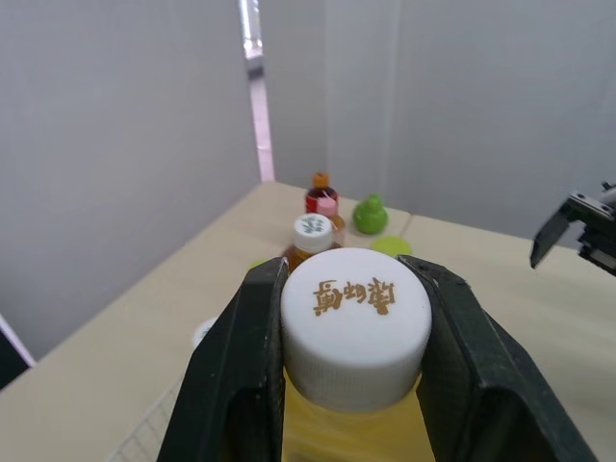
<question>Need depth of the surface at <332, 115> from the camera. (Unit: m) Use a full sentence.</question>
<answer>Measured from the camera, the surface at <332, 115> is 0.967 m away.</answer>
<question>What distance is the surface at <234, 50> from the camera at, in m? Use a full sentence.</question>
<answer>The distance between the lens and the surface at <234, 50> is 0.884 m.</answer>
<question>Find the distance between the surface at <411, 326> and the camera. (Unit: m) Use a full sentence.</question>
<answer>The surface at <411, 326> is at a depth of 0.071 m.</answer>
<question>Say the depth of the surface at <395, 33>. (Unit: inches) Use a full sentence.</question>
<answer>The distance from the camera to the surface at <395, 33> is 41.3 in.</answer>
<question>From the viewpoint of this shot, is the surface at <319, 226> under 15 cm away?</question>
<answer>nope</answer>
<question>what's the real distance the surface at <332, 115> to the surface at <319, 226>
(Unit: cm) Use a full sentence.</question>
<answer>The direct distance between the surface at <332, 115> and the surface at <319, 226> works out to 72.6 cm.</answer>
